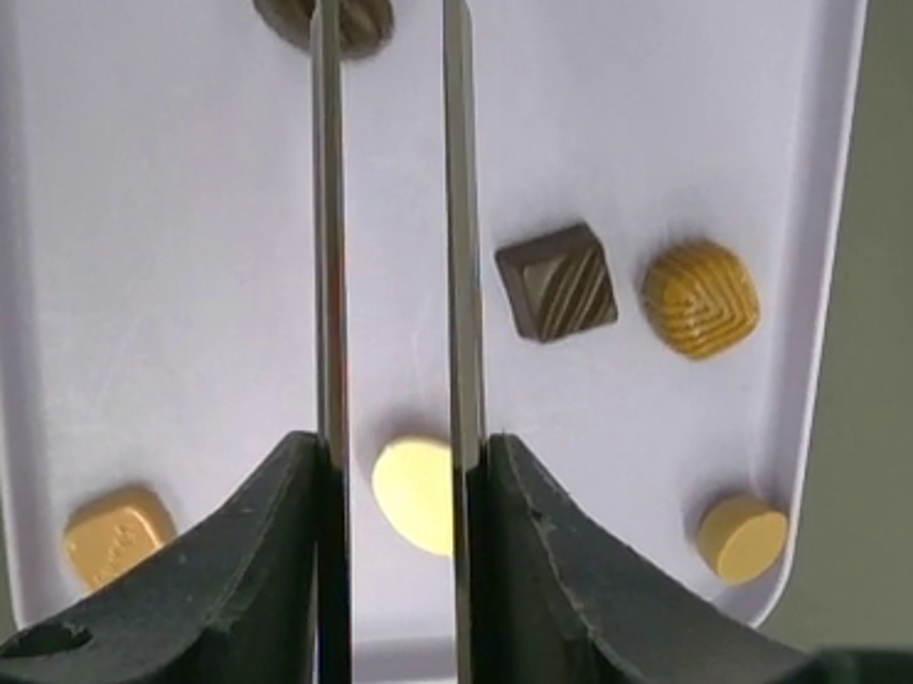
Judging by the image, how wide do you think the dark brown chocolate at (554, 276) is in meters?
0.026 metres
